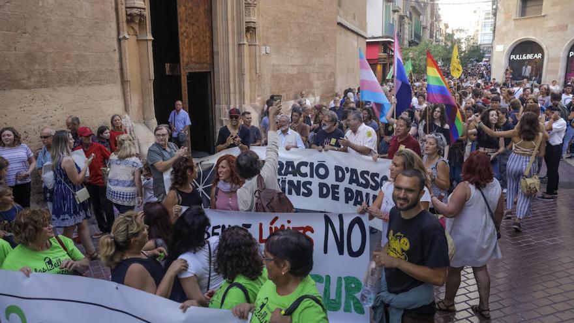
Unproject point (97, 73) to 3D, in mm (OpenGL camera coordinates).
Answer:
(-3507, 1630, -8391)

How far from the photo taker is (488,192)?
4.35 m

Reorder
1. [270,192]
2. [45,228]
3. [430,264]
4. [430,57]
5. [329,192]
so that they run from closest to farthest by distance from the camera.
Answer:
[430,264], [45,228], [270,192], [329,192], [430,57]

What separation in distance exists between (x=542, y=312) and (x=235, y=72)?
968cm

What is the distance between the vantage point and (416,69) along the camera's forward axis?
35.9 m

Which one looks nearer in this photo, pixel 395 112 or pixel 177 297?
pixel 177 297

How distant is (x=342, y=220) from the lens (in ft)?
12.8

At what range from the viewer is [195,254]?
2988 mm

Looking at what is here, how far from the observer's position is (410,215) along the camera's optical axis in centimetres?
295

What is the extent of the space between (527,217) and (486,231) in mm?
3804

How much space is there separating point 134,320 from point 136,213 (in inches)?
27.8

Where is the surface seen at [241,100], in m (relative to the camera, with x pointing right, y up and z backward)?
(-1.26, 1.69, -12.64)

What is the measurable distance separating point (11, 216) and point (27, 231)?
117 cm

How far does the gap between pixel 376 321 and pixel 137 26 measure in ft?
26.5

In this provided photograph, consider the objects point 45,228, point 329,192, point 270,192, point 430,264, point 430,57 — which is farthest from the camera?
point 430,57

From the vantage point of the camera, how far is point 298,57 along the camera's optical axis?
16.1m

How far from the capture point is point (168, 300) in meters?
2.68

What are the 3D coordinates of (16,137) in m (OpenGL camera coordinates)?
(-3.91, 0.35, -6.55)

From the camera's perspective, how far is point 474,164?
4.29 metres

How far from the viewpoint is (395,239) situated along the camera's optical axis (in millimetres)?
3004

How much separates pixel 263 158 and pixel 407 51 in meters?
34.9

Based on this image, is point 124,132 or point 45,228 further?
point 124,132

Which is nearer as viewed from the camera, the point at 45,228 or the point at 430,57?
the point at 45,228
